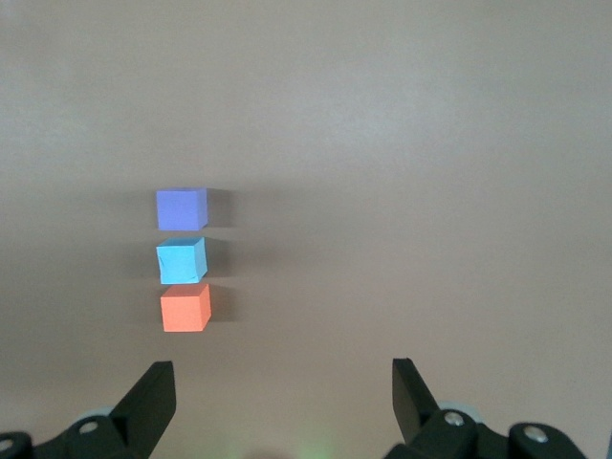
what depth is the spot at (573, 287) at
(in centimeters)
64.6
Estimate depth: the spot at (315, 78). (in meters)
0.568
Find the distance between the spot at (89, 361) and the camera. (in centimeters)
67.3
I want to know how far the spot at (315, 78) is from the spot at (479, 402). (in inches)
25.8
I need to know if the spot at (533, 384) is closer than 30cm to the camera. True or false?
False.
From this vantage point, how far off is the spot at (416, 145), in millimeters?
592
